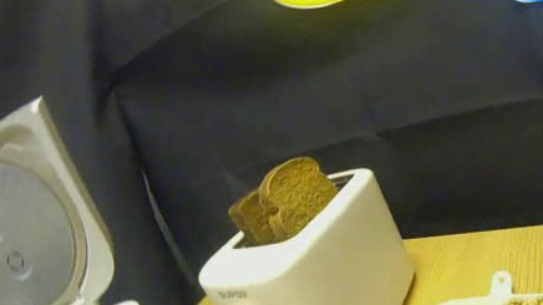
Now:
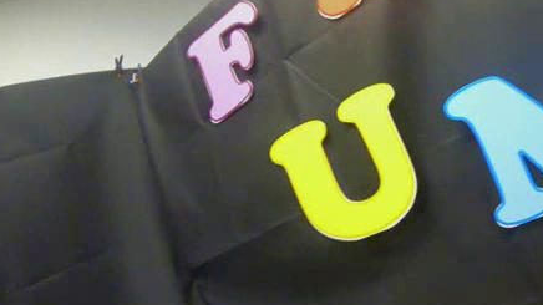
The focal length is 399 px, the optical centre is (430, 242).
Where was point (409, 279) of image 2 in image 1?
[383, 61]
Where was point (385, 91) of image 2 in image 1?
out of view
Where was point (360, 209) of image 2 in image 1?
out of view
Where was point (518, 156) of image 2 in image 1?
out of view
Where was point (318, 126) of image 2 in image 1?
out of view
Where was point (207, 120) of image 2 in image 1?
out of view
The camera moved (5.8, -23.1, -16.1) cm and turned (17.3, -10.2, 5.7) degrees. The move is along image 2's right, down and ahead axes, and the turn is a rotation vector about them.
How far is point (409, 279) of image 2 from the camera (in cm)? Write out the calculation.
In image 1: (383, 61)
Lens distortion: too large to triangulate
Depth by eye: about 83.9 cm
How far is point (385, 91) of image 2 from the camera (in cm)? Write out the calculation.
In image 1: out of view, so can't triangulate
Depth by eye: about 76.9 cm
